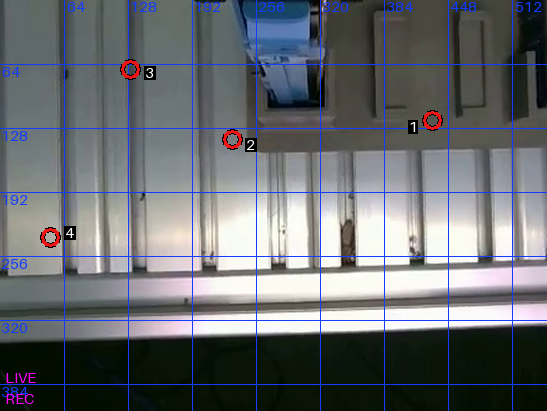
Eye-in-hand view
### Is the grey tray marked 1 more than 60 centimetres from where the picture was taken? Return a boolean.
False

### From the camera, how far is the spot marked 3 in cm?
Approximately 29.1 centimetres.

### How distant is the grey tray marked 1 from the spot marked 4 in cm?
Approximately 22.9 centimetres.

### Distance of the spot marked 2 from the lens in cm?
Approximately 28.8 centimetres.

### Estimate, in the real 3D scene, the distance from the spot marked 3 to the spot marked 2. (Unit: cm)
Approximately 7.3 centimetres.

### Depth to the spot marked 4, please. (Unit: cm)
Approximately 29.7 centimetres.

